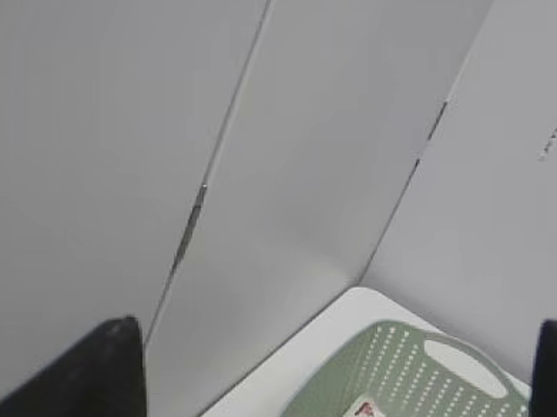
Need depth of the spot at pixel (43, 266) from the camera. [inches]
Approx. 10.6 in.
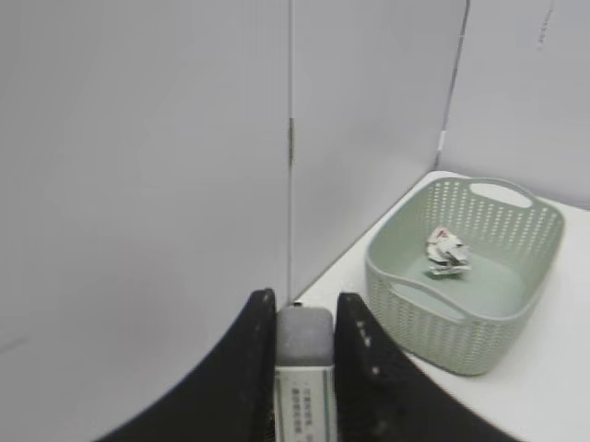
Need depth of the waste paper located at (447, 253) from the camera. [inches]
Approx. 20.9 in.
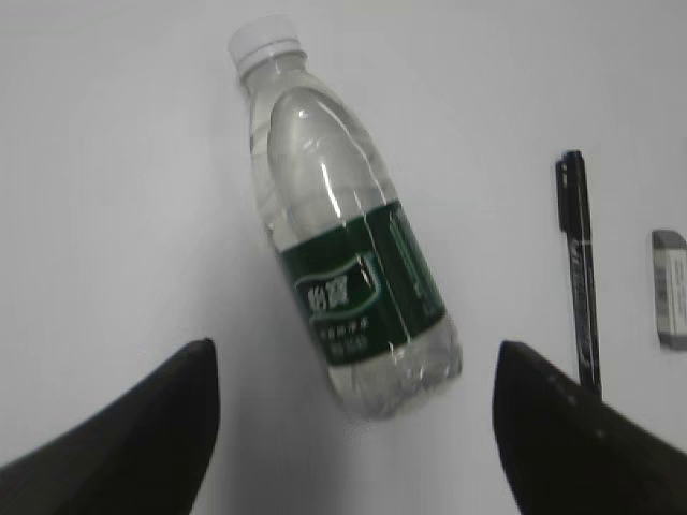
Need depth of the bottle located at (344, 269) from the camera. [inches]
Approx. 8.4 in.
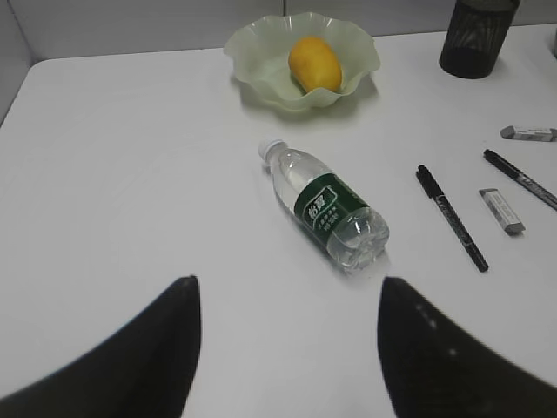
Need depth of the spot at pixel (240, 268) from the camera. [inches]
Approx. 16.1 in.
